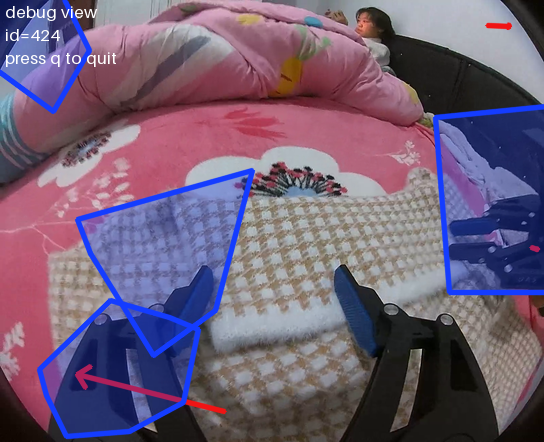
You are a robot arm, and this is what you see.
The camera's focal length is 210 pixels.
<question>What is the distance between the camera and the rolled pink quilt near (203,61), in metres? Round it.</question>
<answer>0.32</answer>
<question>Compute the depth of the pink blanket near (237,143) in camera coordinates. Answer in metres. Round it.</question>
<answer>0.29</answer>
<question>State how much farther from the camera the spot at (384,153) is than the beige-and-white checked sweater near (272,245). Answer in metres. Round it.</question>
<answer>0.21</answer>
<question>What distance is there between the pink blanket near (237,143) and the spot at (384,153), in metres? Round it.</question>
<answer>0.26</answer>
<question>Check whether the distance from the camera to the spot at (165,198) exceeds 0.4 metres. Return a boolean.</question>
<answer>False</answer>
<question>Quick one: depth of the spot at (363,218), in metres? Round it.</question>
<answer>0.15</answer>
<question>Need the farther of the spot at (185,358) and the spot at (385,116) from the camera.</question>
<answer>spot at (385,116)</answer>
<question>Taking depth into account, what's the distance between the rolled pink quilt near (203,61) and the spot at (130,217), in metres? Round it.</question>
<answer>0.37</answer>
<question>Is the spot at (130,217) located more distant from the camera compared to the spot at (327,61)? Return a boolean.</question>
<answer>False</answer>
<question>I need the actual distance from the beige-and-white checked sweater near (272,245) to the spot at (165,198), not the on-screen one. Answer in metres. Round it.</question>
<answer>0.09</answer>
